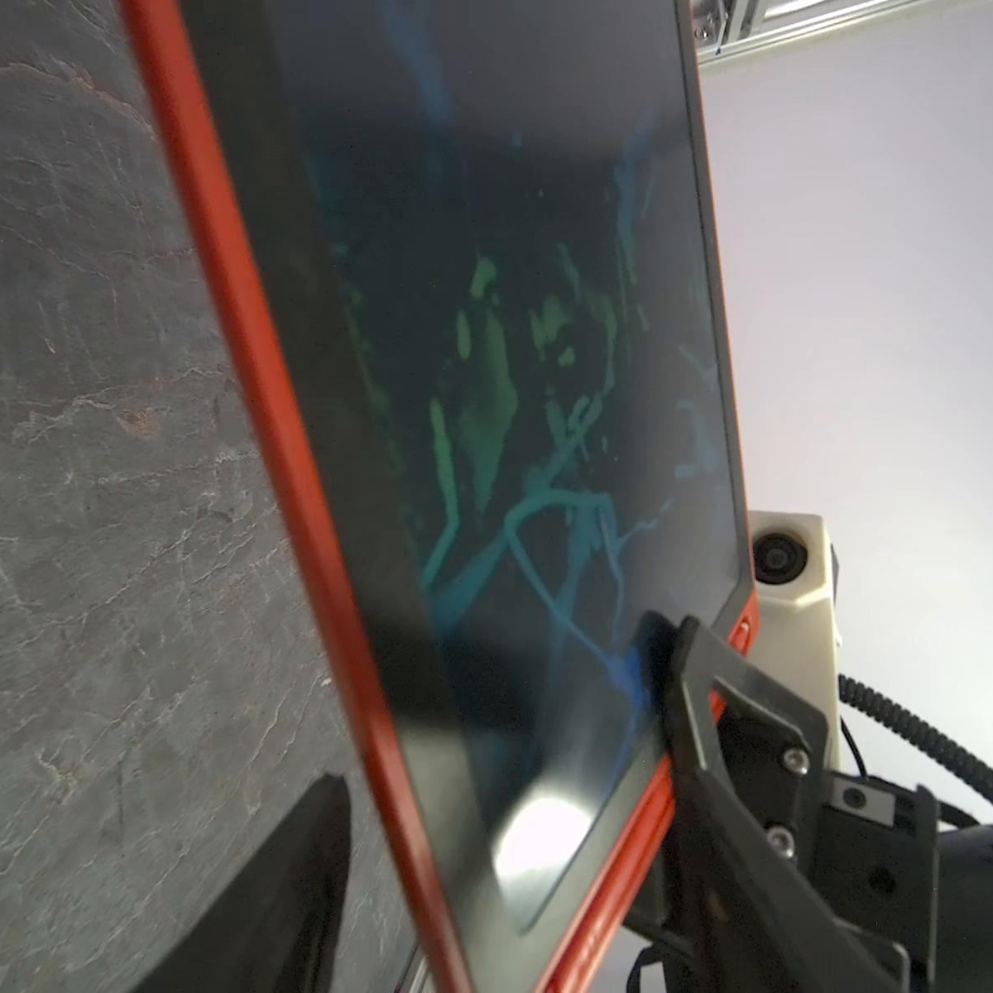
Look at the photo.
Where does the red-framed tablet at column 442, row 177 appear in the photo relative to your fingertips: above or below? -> In the photo, the red-framed tablet at column 442, row 177 is above the fingertips.
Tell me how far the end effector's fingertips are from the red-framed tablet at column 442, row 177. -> Looks like 9.2 centimeters.
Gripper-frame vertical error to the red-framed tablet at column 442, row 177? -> Go 8.9 centimeters up.
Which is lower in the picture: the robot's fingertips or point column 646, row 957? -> In the picture, point column 646, row 957 appears lower than the robot's fingertips.
